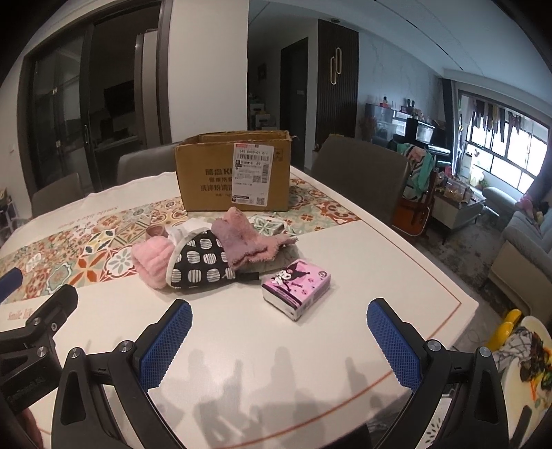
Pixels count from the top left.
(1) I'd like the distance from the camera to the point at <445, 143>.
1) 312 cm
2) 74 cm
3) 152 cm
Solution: 1)
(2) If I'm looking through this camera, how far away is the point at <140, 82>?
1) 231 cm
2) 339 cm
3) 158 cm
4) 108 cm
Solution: 4)
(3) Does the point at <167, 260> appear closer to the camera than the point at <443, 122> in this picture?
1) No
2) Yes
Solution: 2)
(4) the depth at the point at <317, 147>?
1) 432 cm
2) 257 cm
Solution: 2)
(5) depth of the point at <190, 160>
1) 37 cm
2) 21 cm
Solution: 1)
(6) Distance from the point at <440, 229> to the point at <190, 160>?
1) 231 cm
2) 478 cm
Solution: 1)
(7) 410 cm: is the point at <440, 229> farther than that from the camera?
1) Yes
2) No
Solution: 2)
